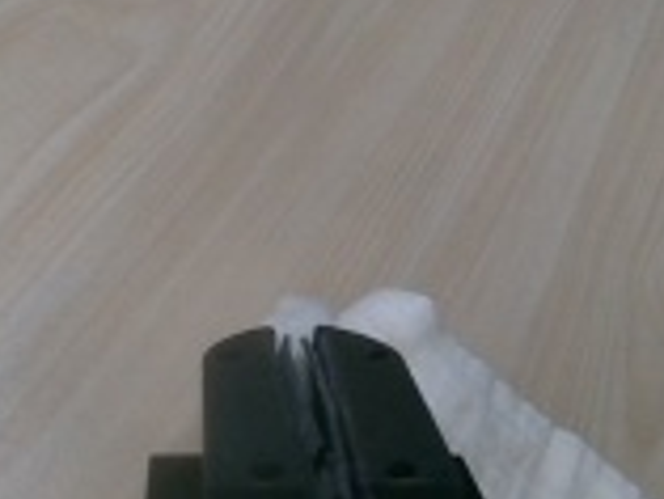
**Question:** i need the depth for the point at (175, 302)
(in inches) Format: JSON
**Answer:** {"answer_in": 7.9}

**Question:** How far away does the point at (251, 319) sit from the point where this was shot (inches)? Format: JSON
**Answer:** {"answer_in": 8.1}

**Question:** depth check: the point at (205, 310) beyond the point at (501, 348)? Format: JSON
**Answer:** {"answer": false}

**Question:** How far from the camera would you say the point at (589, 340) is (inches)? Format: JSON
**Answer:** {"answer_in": 9.8}

